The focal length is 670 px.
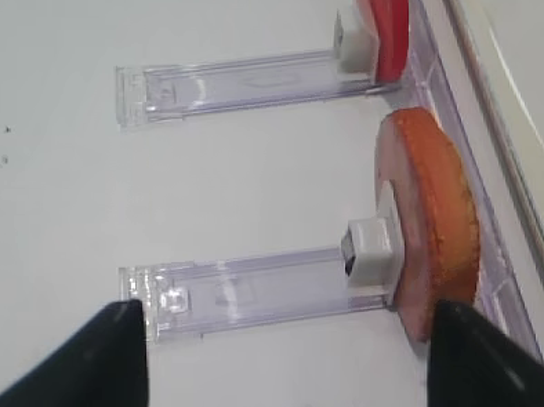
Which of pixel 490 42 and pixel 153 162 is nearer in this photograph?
pixel 153 162

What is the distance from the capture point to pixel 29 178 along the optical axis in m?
0.365

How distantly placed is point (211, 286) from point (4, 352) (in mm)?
99

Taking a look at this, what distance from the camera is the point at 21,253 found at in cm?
34.4

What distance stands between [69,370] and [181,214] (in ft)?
0.856

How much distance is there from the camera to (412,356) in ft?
1.023

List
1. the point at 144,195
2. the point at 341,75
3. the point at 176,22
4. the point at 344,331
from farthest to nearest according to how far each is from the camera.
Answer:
the point at 176,22
the point at 341,75
the point at 144,195
the point at 344,331

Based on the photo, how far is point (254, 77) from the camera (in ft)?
1.288

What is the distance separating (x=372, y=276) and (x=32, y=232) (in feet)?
0.570

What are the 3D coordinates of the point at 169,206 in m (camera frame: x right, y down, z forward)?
(-0.054, 0.001, 0.354)

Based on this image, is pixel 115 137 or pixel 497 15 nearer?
pixel 115 137

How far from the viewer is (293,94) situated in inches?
15.21

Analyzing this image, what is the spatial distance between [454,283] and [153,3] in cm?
27.5

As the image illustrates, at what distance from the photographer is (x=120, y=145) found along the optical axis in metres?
0.373

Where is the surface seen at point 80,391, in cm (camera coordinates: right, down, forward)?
(-2.4, 2.4, 8.9)

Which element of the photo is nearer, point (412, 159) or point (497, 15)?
point (412, 159)

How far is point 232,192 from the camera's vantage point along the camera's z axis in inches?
14.07

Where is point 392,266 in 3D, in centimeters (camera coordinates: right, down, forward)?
(5.2, 2.7, 29.4)

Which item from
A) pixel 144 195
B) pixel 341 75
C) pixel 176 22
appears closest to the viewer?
pixel 144 195

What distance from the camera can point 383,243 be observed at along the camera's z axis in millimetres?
292

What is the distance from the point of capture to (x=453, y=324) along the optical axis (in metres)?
0.105

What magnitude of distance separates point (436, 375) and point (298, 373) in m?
0.203

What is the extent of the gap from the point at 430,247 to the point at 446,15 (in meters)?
0.218
